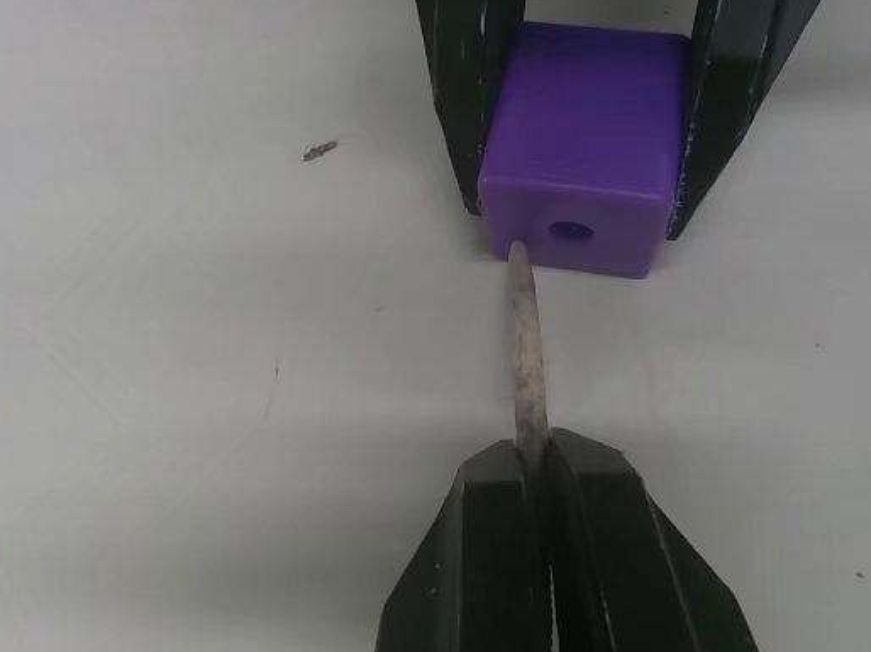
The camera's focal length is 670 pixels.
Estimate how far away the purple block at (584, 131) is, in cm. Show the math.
Actual size ≈ 3.8 cm
Edge pixels: (565, 268), (599, 28)
Size in pixels = √((599 - 565)² + (268 - 28)²) = 242 px
Depth = focal length · actual size / size in pixels = 670 · 3.8 / 242 = 10.5 cm
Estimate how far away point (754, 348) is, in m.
0.113
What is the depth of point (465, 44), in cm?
9.8
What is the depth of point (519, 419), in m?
0.107
